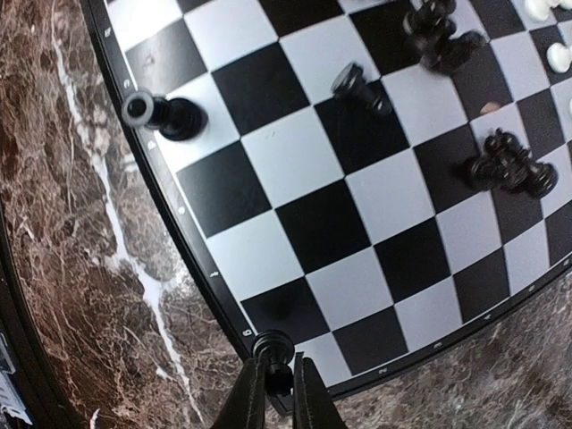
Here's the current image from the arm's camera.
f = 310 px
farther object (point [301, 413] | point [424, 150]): Point [424, 150]
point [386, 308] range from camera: 5.1 inches
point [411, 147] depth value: 4.6 inches
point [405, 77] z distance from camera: 4.4 inches
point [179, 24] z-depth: 4.4 inches
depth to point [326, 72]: 4.5 inches
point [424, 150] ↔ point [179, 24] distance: 4.7 inches
